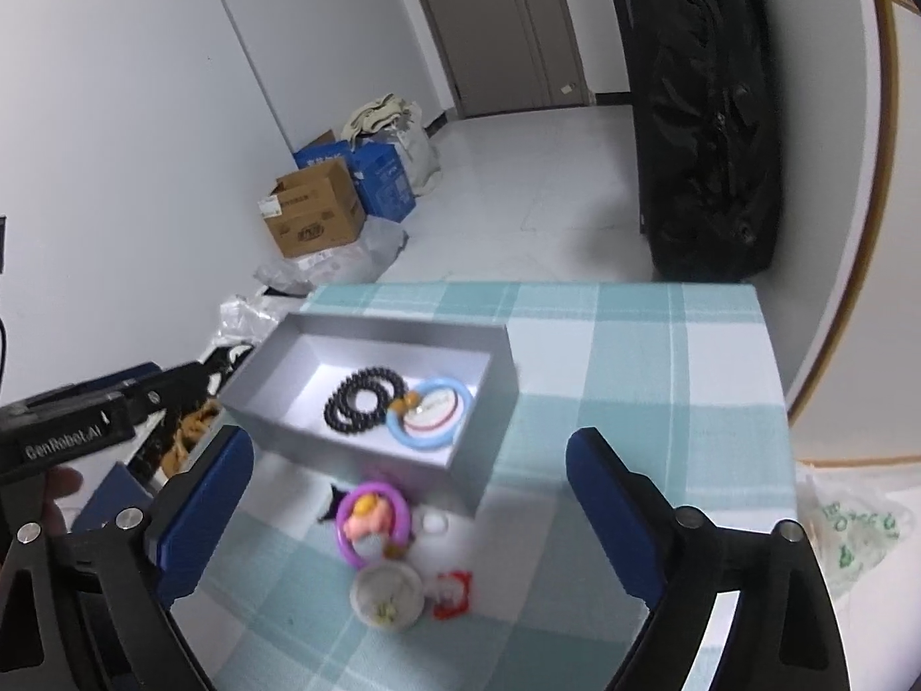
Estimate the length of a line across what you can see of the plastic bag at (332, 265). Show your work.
True size ≈ 44.5 cm
Endpoints: (278, 290), (406, 233)
Apparent size = sqrt((406 - 278)^2 + (290 - 233)^2) = 140 px
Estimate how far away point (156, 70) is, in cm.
83.2
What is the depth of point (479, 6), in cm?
184.4
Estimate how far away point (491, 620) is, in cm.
15.9
